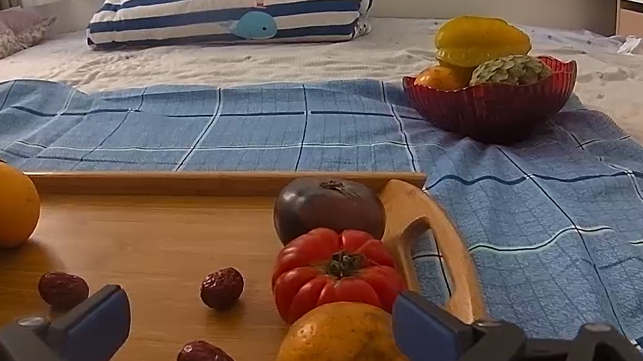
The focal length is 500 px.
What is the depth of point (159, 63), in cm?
98.2
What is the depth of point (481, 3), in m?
1.520
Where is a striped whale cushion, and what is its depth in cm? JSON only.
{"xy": [295, 4], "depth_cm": 109.2}
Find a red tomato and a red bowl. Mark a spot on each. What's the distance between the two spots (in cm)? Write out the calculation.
Red tomato: pixel (321, 267), depth ≈ 22.8 cm
Red bowl: pixel (484, 111), depth ≈ 48.5 cm
Gap in the image plane ≈ 23.4 cm
Depth gap = 48.5 - 22.8 = 25.7 cm
Distance = √(gap in the image plane² + depth gap²) = √(23.4² + 25.7²) = 34.8 cm
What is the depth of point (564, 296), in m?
0.239
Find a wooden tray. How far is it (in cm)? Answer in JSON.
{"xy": [152, 234], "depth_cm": 33.3}
